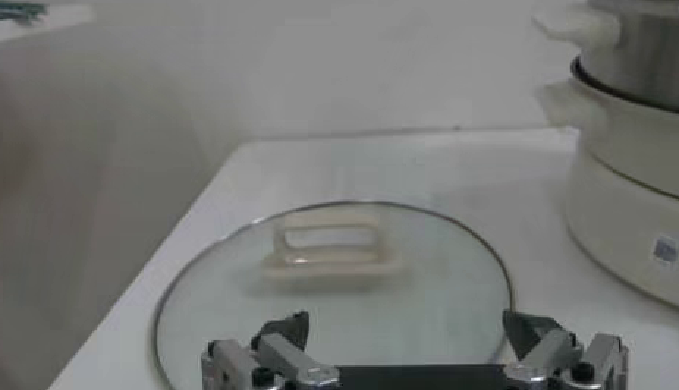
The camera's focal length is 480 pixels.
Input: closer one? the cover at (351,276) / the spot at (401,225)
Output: cover at (351,276)
